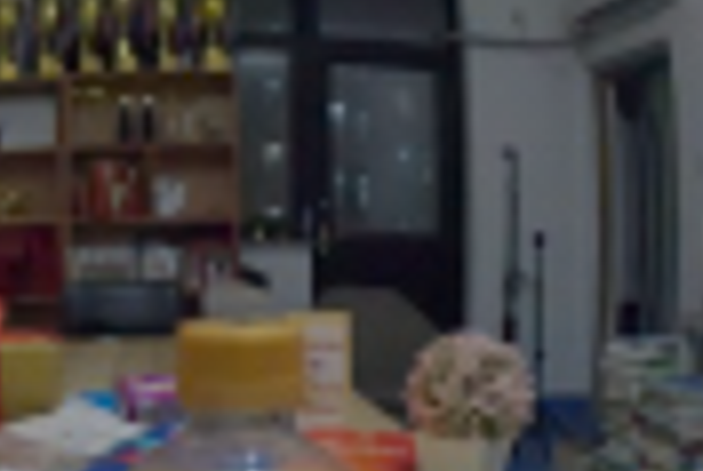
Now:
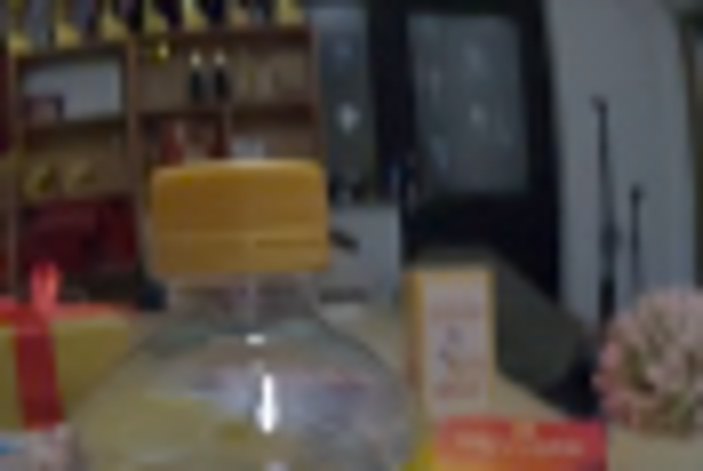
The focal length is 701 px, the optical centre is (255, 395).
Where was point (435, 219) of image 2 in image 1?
[343, 260]
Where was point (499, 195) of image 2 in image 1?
[407, 238]
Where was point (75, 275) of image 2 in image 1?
[7, 300]
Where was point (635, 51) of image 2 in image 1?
[548, 104]
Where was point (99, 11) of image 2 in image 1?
[38, 50]
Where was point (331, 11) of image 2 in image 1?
[258, 58]
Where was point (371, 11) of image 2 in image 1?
[295, 60]
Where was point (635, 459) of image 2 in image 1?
[429, 453]
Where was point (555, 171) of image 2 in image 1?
[462, 217]
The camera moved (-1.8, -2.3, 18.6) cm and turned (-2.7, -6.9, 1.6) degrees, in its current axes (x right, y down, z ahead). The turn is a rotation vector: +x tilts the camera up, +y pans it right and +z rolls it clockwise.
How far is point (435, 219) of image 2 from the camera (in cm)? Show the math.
Same point in image 1: (343, 260)
Lens distortion: too large to triangulate
Depth by eye ≈ 341.5 cm
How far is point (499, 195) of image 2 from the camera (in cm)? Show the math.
Same point in image 1: (407, 238)
Lens distortion: too large to triangulate
Depth by eye ≈ 338.6 cm
